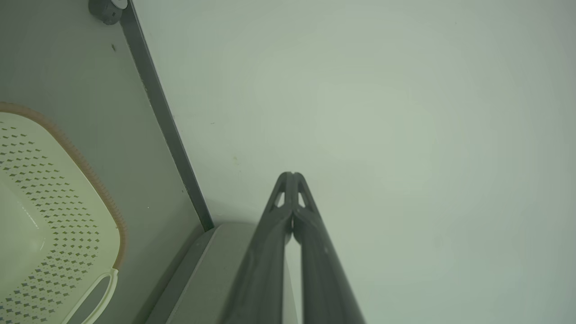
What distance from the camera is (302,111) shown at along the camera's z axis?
1.906 ft

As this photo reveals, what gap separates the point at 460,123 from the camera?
512 millimetres

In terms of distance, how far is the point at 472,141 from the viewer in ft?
1.714

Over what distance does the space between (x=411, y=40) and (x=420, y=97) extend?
127mm

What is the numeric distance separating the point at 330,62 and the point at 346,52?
43 mm

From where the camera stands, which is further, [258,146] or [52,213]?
[258,146]

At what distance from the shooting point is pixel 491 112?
1.574 feet

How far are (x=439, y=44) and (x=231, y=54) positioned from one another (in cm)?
46.3

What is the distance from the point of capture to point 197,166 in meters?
0.693

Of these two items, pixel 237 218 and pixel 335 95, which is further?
pixel 237 218

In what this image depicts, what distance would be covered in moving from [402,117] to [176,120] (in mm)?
610

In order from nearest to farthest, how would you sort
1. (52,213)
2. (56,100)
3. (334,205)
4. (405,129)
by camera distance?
(52,213) < (56,100) < (405,129) < (334,205)

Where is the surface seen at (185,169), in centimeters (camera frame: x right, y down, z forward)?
(-33.2, -1.1, 70.3)

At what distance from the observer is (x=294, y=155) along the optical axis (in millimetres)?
646

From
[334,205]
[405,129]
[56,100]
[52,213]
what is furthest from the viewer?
[334,205]

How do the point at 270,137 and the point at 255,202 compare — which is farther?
the point at 255,202

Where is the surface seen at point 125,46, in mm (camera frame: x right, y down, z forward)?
(-404, -316, 523)

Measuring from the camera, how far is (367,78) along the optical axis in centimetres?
52.2

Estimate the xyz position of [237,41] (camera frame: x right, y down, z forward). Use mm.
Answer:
(-119, -312, 512)

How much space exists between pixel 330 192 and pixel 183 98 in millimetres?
498

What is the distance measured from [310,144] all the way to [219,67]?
0.306m

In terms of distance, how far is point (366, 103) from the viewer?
0.550 meters

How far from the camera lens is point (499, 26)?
1.316 ft
